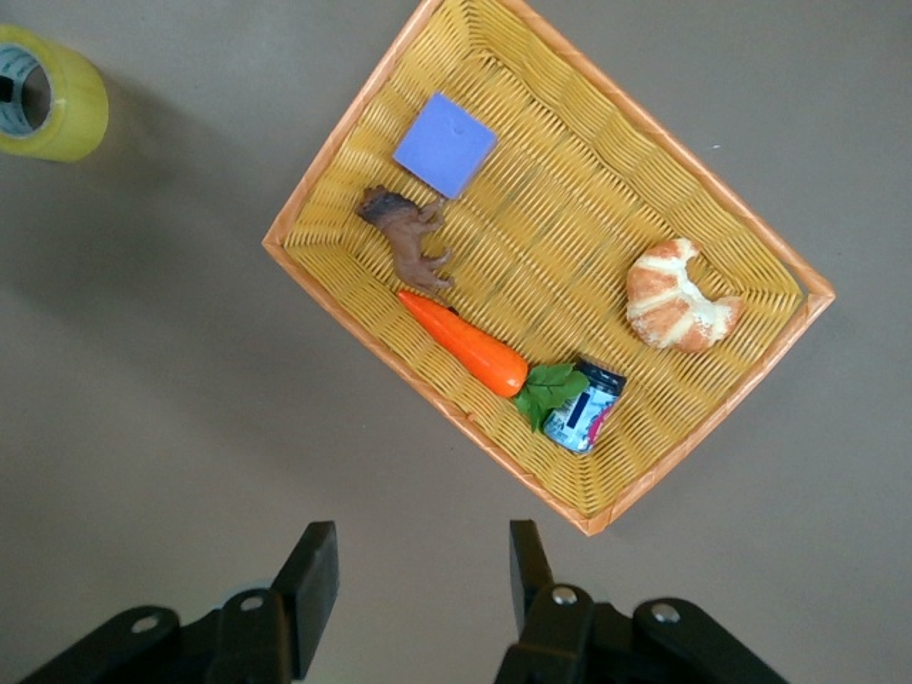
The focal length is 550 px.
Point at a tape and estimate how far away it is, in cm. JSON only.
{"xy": [61, 128], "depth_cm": 50.6}
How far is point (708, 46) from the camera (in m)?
0.459
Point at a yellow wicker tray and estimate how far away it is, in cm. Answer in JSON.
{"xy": [584, 184], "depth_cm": 48.6}
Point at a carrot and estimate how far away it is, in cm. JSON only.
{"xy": [486, 356], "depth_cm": 49.6}
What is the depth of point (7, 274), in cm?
57.6
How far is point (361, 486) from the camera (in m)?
0.568
